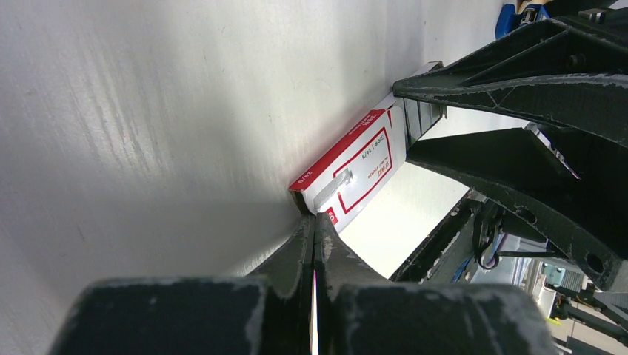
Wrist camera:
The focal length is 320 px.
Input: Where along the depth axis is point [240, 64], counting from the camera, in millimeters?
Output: 108 mm
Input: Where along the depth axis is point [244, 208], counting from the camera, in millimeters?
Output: 123 mm
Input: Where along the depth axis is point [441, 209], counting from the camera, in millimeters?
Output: 299 mm
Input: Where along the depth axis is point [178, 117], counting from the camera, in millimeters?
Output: 96 mm
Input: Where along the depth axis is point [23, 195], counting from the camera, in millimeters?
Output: 73 mm
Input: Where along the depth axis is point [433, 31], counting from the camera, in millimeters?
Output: 209 mm
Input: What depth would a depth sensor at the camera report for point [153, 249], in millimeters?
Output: 99 mm
